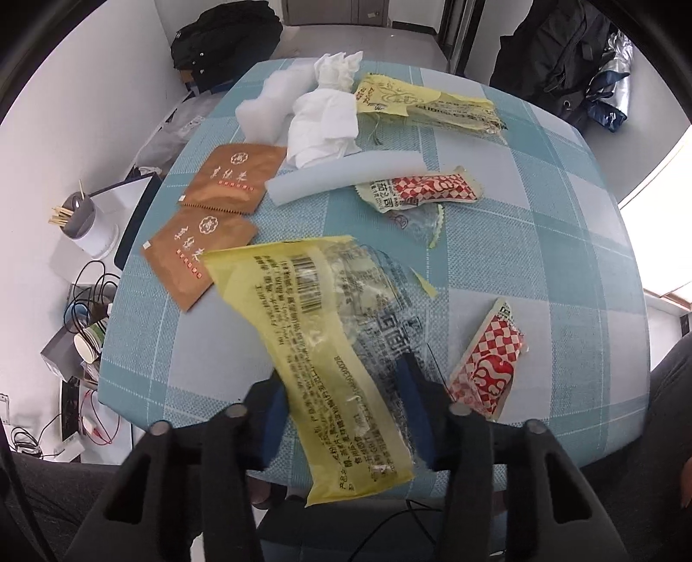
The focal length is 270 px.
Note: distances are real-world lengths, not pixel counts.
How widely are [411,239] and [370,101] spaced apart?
115 millimetres

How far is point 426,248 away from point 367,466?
4.51 inches

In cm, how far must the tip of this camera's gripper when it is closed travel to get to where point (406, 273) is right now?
5.7

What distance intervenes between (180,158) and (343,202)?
14.6 centimetres

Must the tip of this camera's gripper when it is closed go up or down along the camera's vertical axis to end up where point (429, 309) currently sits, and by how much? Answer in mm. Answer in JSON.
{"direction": "up", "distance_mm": 27}

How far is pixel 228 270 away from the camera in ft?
0.313

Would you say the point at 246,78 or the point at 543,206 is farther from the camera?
the point at 246,78

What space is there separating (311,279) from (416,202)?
0.275 ft

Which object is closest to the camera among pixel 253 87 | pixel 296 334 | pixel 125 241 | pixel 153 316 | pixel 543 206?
pixel 296 334

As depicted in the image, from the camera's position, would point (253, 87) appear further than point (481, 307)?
Yes

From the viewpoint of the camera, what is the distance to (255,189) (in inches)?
5.96

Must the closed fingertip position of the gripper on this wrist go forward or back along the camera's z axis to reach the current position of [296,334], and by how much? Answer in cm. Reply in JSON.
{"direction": "back", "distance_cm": 3.1}

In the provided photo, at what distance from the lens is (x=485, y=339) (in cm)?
11.7

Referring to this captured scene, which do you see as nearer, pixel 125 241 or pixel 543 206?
pixel 543 206

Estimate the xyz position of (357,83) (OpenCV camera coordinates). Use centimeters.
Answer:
(1.1, -20.4, 19.6)

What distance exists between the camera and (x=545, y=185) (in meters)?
0.164

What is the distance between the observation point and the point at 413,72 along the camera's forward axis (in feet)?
0.688

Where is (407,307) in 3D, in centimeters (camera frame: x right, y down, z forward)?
(3.0, 0.6, 12.6)

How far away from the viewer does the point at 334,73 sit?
162 millimetres

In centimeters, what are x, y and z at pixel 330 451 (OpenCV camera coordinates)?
(-0.6, 6.4, 9.7)

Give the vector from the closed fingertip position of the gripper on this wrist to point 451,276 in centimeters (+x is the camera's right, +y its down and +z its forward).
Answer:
(5.8, -4.5, 0.8)

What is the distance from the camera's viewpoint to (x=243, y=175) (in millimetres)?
153

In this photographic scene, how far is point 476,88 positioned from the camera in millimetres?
206

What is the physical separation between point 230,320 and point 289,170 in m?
0.101

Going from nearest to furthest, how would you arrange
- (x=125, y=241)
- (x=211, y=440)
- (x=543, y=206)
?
(x=211, y=440), (x=543, y=206), (x=125, y=241)

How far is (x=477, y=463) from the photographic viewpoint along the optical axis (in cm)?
5.3

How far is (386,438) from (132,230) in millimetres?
588
